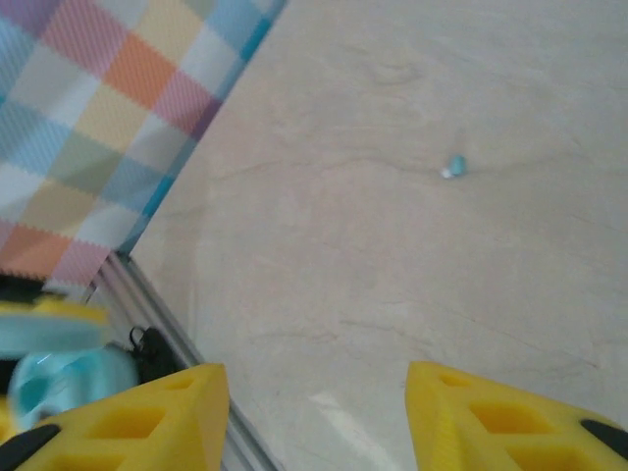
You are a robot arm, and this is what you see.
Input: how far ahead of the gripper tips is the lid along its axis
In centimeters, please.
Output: The lid: 3.1 cm.
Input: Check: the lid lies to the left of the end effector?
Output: Yes
